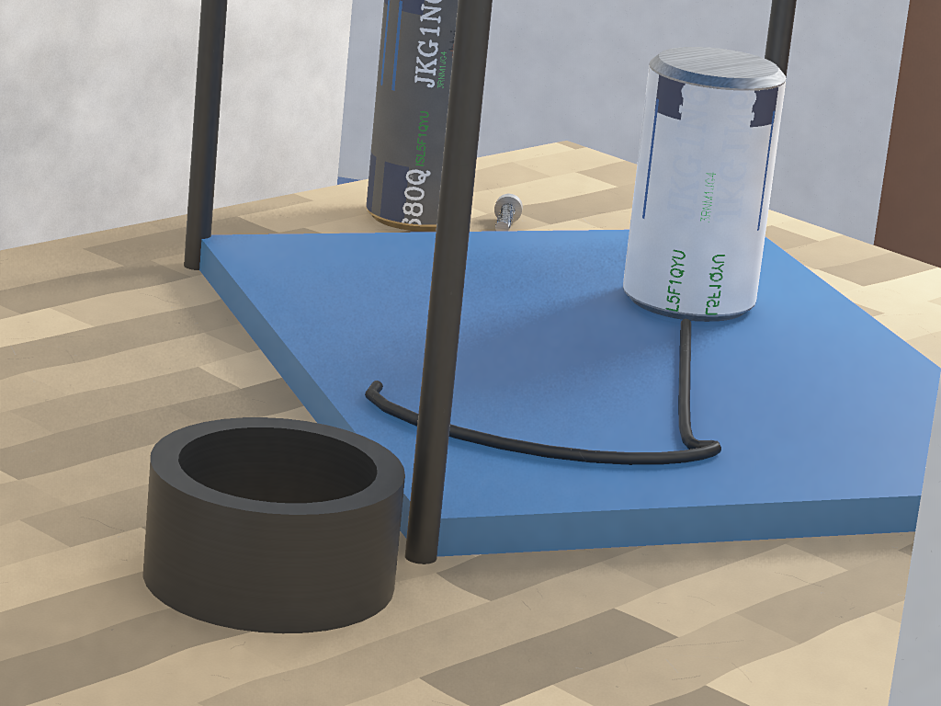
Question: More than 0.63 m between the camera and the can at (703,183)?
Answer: yes

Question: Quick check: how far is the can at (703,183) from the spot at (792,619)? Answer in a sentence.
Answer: The segment joining the can at (703,183) and the spot at (792,619) has a length of 0.31 m.

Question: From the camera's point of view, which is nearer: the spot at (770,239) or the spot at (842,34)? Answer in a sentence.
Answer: Checking the spot at (770,239) against the spot at (842,34), the one with less depth is the spot at (770,239).

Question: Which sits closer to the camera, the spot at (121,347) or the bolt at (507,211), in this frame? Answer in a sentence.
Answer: From the camera's viewpoint, the closer of the spot at (121,347) and the bolt at (507,211) is the spot at (121,347).

